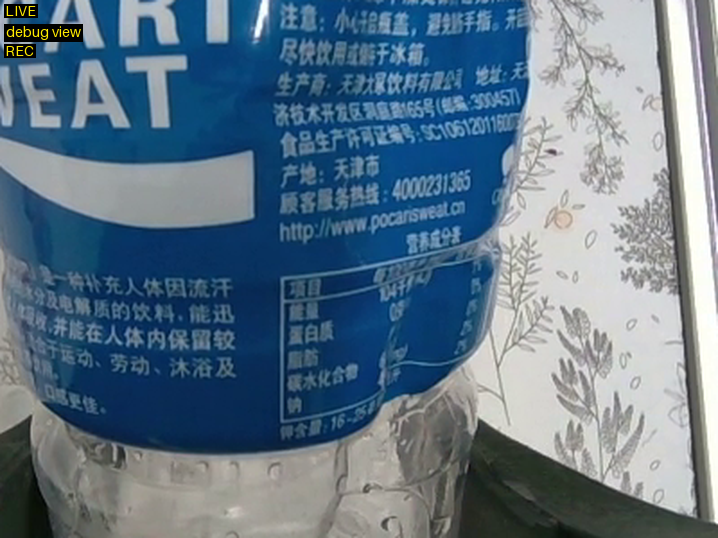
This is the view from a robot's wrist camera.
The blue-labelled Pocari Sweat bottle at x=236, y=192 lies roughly 9 cm from the fingertips.
